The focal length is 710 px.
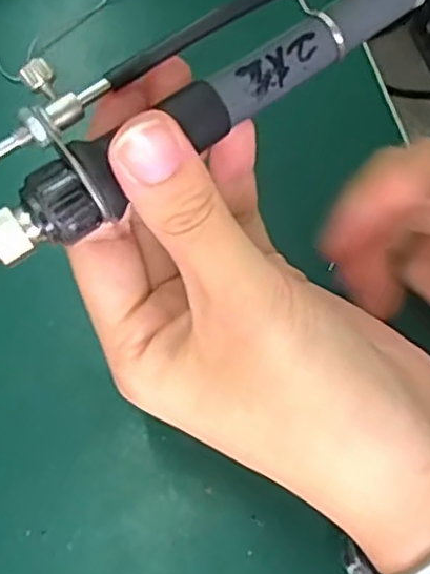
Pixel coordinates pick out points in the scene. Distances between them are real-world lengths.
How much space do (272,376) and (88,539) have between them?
114 millimetres

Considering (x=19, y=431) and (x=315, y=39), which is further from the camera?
(x=19, y=431)

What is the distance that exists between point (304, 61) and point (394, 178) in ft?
0.177

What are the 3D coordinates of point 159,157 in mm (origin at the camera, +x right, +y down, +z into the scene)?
(-12, -29, 155)

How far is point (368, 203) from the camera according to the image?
0.217 meters

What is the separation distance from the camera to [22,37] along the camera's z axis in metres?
0.322

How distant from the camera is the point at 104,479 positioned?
25.0 cm

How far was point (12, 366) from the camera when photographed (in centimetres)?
26.0

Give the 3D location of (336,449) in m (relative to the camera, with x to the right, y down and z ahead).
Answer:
(0.028, 0.037, 0.167)

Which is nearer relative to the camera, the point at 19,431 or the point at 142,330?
the point at 142,330

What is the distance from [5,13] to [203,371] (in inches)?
9.27

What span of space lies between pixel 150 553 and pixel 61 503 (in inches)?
1.37

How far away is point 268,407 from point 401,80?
3.861 feet

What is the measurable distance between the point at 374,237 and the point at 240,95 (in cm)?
7.1

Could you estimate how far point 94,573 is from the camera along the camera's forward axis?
0.784 ft

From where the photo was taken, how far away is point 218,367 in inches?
6.88

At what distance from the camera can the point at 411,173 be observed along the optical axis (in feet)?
0.700

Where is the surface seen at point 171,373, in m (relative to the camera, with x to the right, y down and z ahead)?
(-0.011, 0.022, 0.181)

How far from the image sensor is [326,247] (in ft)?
0.726

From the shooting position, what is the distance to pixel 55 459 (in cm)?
25.1
